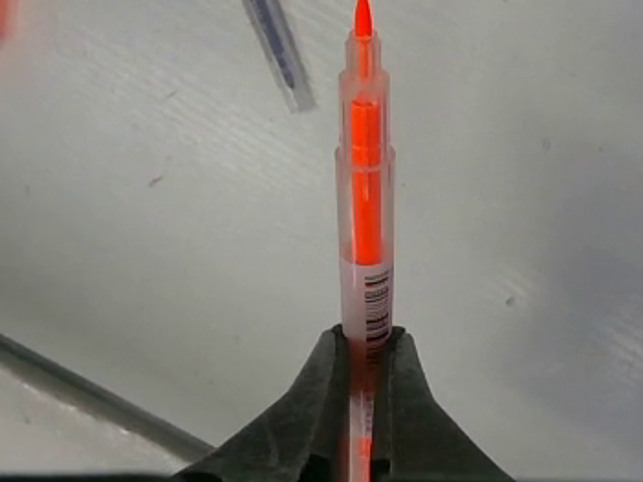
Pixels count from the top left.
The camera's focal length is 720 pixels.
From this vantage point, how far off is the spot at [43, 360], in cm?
Approximately 34.5 cm.
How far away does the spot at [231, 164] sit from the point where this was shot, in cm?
I'd estimate 28.0 cm.
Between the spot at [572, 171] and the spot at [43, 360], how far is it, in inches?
About 9.9 in apart.
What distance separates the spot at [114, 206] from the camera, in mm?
It's roughly 301 mm from the lens.
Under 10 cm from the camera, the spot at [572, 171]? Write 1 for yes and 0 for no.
0
